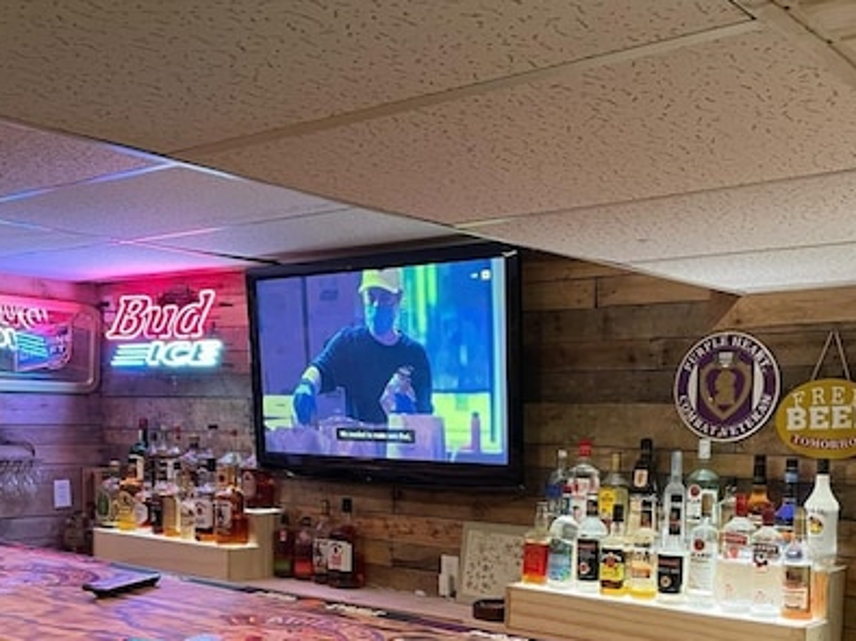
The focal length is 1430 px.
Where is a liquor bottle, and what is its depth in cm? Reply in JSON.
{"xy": [735, 561], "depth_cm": 383.8}
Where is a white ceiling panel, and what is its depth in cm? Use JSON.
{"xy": [772, 216], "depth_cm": 293.1}
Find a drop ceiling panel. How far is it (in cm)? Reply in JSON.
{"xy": [596, 135], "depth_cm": 246.2}
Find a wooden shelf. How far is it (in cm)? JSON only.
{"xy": [681, 629], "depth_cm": 382.9}
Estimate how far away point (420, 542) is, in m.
5.042
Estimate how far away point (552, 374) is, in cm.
456.0
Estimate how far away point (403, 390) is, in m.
4.864
